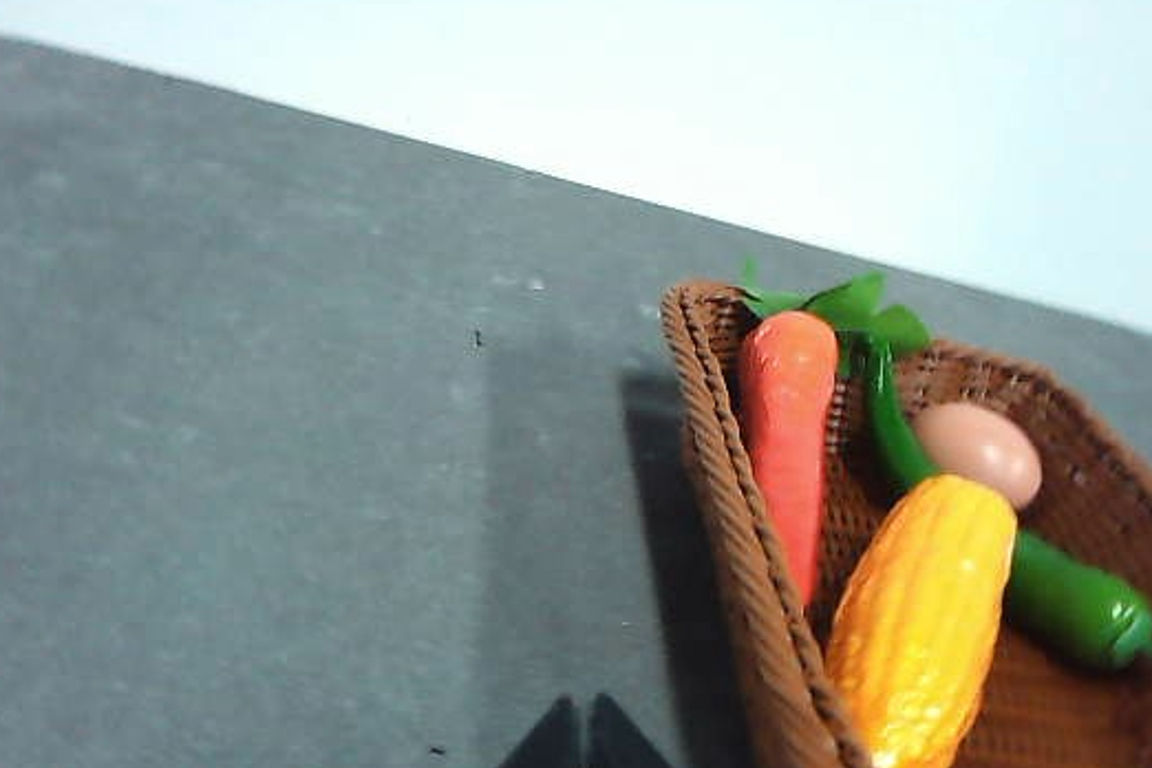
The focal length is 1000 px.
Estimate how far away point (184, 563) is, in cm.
30.2
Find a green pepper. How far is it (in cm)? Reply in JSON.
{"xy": [1067, 596], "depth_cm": 34.9}
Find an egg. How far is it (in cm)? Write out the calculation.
Position in the image: (978, 453)
Endpoints: (917, 415), (1042, 479)
Span in pixels = √((1042 − 917)² + (479 − 415)²) = 140 px
True span ≈ 5.7 cm
Depth = focal length × true span / span in pixels = 1000 × 5.7 / 140 = 40.7 cm
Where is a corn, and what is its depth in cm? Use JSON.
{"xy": [925, 623], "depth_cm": 28.4}
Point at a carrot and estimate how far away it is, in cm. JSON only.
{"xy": [791, 427], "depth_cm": 37.0}
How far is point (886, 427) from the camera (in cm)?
42.1
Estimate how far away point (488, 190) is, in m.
0.66
